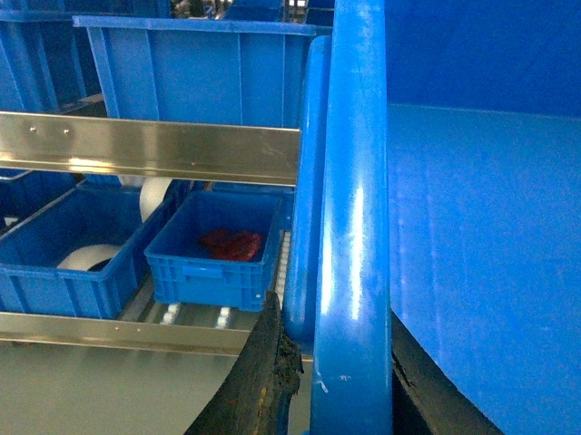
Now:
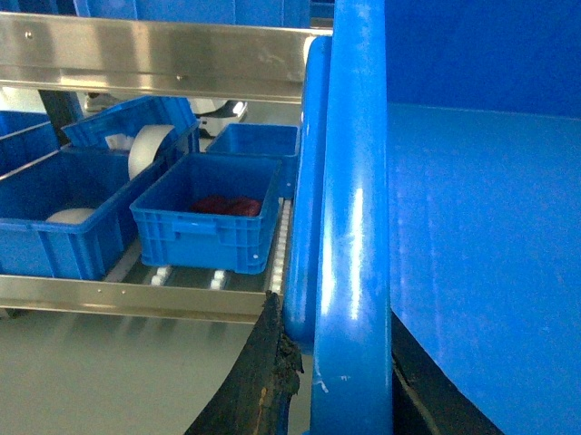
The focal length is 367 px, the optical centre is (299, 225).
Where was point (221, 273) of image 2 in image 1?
[226, 310]
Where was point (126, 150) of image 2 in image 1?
[137, 188]
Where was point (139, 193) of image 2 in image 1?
[152, 236]
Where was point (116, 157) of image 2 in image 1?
[128, 194]
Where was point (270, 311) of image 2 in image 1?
on the gripper
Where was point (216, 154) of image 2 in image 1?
[221, 191]
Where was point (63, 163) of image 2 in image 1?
[79, 200]
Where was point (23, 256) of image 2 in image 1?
[48, 299]
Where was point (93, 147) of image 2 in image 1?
[107, 183]
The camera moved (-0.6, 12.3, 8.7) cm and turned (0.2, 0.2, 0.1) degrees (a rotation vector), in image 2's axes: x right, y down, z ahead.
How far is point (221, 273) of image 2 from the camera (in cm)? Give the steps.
Match in image 1: (226, 310)
Lens distortion: small
Without the rotation = (226, 310) rotated by (-0.2, -0.2, -0.1) degrees = (225, 312)
Shift in y = 312 - 273 = 39 px
Pixels from centre = 312 - 225 = 87 px
Depth = (focal length × move down - pixels from centre × move ahead) / shift = (367 × 12.3 - 87 × 8.7) / 39 = (4514.1 - 756.9) / 39 = 3757.2 / 39 = 96.3 cm
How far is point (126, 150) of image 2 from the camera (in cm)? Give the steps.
Match in image 1: (137, 188)
Lens distortion: small
Without the rotation = (137, 188) rotated by (-0.2, -0.2, -0.1) degrees = (135, 190)
Shift in y = 190 - 150 = 40 px
Pixels from centre = 190 - 225 = -35 px
Depth = (focal length × move down - pixels from centre × move ahead) / shift = (367 × 12.3 - (-35) × 8.7) / 40 = (4514.1 - (-304.5)) / 40 = 4818.6 / 40 = 120.5 cm
